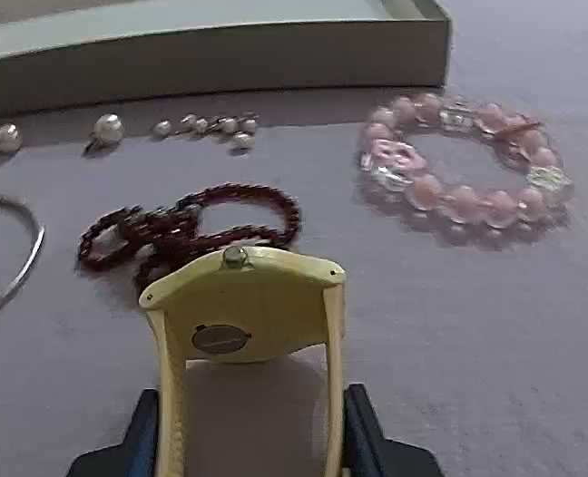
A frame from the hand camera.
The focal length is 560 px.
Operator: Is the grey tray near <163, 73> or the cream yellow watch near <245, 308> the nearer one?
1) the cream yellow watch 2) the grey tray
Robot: 1)
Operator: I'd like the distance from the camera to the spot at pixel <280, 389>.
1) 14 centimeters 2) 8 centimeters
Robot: 1)
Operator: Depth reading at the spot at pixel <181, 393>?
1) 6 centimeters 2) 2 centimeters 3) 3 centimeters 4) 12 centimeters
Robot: 4)
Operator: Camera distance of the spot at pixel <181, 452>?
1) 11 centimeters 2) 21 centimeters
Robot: 1)
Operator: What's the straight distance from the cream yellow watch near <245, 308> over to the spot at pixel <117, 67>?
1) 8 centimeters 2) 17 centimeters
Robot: 2)
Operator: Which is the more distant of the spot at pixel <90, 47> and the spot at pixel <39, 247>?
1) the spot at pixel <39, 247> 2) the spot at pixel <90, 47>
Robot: 2)
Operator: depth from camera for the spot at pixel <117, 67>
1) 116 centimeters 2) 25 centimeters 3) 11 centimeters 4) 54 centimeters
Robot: 2)
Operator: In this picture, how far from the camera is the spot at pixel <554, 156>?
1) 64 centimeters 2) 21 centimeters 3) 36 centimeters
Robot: 2)
